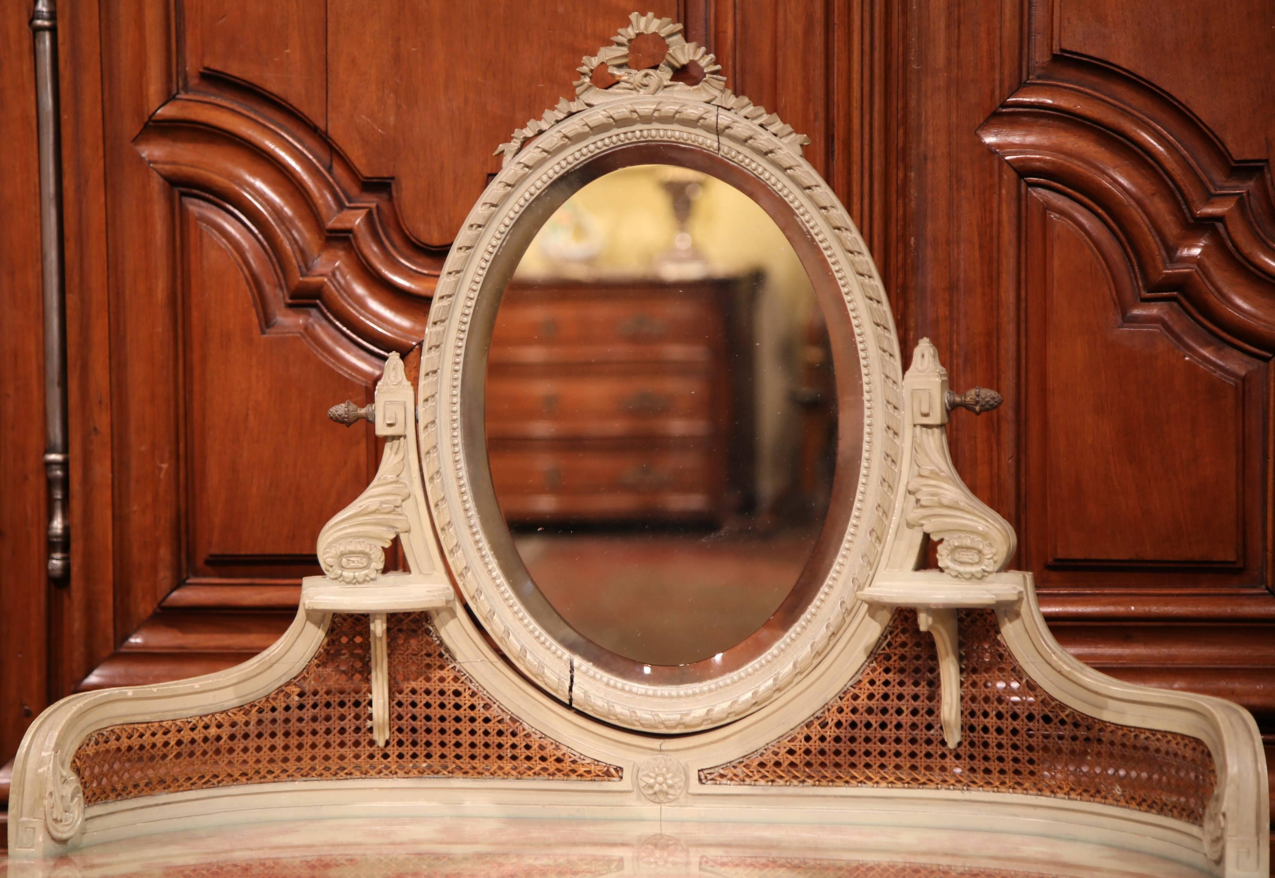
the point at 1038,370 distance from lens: 5.3 feet.
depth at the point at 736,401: 4.5 feet.
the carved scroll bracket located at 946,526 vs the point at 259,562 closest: The carved scroll bracket located at 946,526.
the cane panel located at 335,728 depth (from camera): 4.7 feet.
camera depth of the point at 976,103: 5.4 feet.
